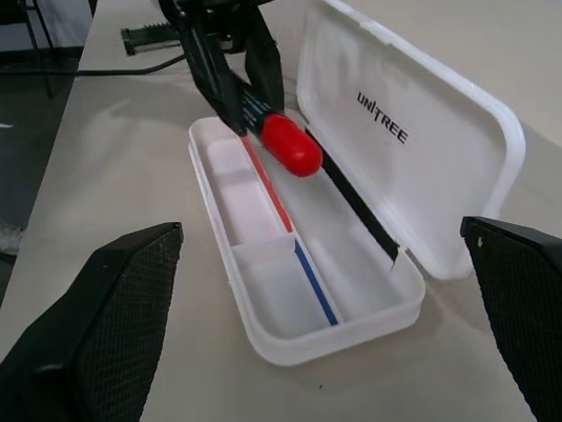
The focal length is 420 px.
Of the surface at (292, 300) and the surface at (192, 219), the shallower in depth is the surface at (292, 300).
Looking at the surface at (314, 164) and the surface at (512, 241), the camera sits closer to the surface at (512, 241).
From the lens, the surface at (33, 249) is about twenty-three centimetres away.
Taking depth into account, the surface at (512, 241) and the surface at (314, 164) are twelve centimetres apart.
The surface at (430, 222) lies at roughly eighteen centimetres from the camera.
The surface at (288, 134) has a depth from the camera of twenty centimetres.
